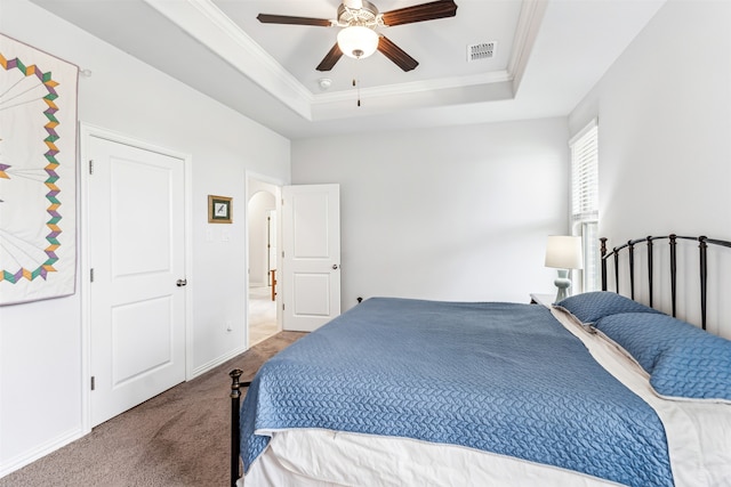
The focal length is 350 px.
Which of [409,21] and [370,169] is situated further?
[370,169]

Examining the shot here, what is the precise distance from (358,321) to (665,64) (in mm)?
2364

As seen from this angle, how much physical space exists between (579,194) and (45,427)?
15.9 feet

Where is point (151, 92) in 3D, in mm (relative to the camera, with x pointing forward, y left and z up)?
(2852, 1757, 1237)

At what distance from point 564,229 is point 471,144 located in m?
1.50

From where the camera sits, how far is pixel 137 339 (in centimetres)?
276

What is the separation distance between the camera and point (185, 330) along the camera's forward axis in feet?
10.5

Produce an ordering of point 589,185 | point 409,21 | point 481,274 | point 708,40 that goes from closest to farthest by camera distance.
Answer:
1. point 708,40
2. point 409,21
3. point 589,185
4. point 481,274

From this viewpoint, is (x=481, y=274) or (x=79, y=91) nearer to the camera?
(x=79, y=91)

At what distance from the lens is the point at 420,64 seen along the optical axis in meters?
3.33

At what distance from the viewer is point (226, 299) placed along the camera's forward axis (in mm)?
3742

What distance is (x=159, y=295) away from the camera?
116 inches

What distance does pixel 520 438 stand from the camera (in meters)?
1.24

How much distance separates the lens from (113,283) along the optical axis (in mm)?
2568

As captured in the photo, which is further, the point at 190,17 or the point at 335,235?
the point at 335,235

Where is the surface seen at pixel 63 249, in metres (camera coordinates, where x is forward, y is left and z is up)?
(2.20, 1.91, -0.04)

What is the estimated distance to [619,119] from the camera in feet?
8.43

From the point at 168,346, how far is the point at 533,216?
4072mm

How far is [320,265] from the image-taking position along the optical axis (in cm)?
470

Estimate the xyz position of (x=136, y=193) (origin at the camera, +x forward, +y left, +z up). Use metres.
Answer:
(2.74, 1.81, 0.40)

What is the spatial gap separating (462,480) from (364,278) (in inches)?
137

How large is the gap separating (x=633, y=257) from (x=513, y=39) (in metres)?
1.97

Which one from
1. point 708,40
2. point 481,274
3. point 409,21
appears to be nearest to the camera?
point 708,40
